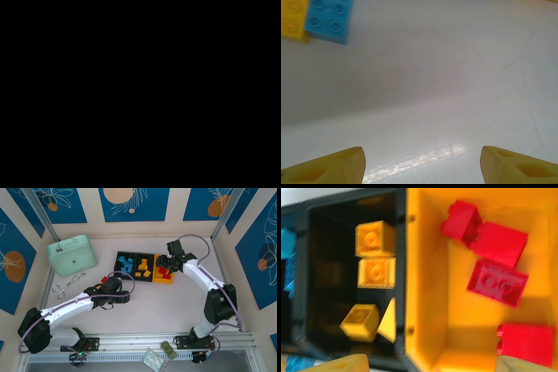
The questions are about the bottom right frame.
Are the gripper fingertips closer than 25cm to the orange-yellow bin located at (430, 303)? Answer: yes
